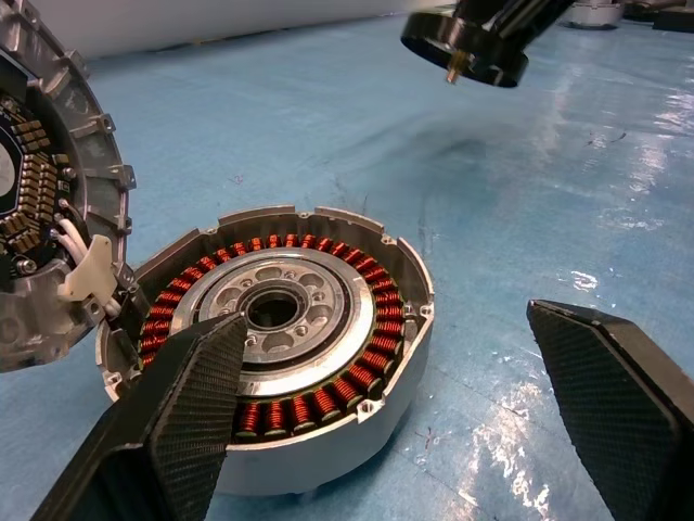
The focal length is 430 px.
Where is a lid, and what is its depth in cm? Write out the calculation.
Position in the image: (66, 181)
Edge pixels: (67, 51), (67, 351)
Span in pixels = 351 − 51 = 300 px
Real span ≈ 7.2 cm
Distance = focal length × real span / span in pixels = 430 × 7.2 / 300 = 10.3 cm
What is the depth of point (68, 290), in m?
0.09
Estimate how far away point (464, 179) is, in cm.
24.3
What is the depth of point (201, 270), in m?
0.13
